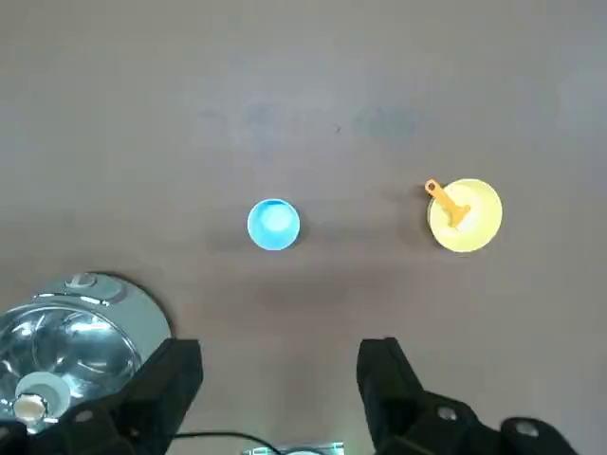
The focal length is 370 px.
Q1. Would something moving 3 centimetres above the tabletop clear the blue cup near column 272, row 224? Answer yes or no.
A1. no

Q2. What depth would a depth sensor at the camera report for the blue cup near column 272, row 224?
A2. about 61.4 centimetres

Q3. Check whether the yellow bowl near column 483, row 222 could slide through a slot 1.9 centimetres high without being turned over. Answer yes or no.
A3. no

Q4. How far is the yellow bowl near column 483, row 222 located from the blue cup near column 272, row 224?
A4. about 35.2 centimetres

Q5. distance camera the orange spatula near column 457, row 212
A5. about 60.1 centimetres

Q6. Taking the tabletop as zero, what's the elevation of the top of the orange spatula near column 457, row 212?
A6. about 4.8 centimetres

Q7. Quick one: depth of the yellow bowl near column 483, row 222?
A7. about 61.2 centimetres

